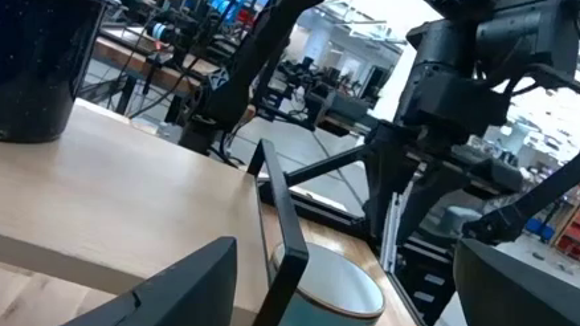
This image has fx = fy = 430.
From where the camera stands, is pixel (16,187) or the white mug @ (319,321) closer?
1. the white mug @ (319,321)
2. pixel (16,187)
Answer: 2
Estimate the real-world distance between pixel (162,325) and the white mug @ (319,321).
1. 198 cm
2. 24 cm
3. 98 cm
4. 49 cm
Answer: 2
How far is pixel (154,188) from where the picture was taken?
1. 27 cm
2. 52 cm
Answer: 1
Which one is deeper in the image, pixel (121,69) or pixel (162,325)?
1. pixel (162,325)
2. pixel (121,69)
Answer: 2
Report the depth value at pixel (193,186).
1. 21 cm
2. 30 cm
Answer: 2
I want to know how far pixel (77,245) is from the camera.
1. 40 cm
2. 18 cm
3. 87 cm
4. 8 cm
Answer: 2
